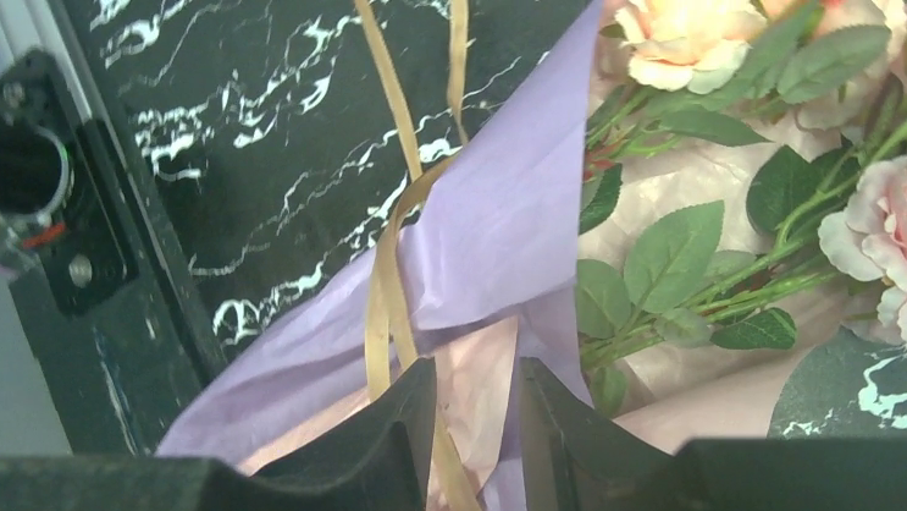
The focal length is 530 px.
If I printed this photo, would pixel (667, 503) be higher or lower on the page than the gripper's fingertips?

lower

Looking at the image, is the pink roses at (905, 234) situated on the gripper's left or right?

right

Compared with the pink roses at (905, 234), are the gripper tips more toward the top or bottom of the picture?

bottom

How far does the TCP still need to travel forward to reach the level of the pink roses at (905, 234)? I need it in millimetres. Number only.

58

